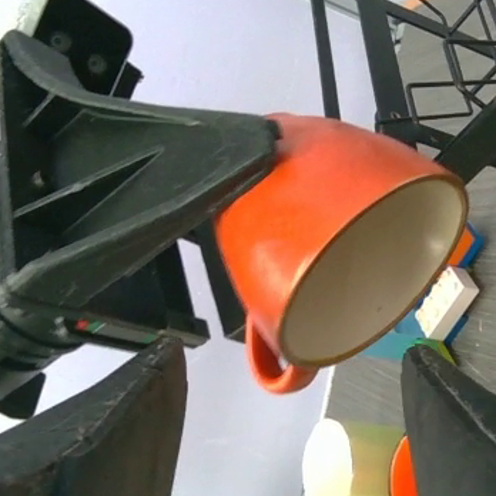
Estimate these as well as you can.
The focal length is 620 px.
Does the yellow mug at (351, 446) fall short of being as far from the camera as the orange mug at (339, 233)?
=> no
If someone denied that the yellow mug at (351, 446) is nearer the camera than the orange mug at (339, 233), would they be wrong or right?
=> right
